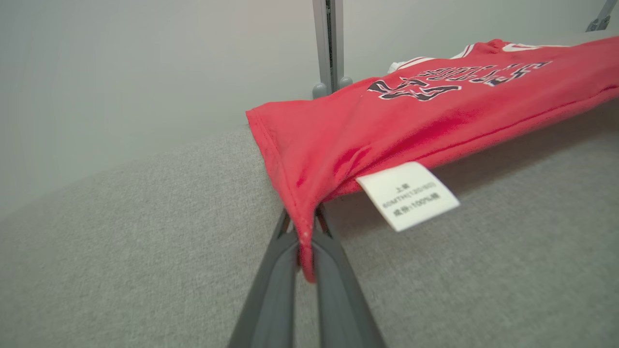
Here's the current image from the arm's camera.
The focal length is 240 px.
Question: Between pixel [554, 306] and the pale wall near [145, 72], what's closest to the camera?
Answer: Pixel [554, 306] and the pale wall near [145, 72] differ in depth, and the closer of them is pixel [554, 306].

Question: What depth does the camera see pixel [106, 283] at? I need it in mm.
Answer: Along the camera's viewing axis, pixel [106, 283] is 160 mm out.

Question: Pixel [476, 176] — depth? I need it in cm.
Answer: Relative to the camera, pixel [476, 176] sits at a depth of 17.3 cm.

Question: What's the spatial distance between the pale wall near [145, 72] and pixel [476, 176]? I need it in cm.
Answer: The 3D distance between the pale wall near [145, 72] and pixel [476, 176] comes to 62.8 cm.

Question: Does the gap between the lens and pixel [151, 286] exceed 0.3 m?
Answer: No.

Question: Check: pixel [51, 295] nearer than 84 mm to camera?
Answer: No.

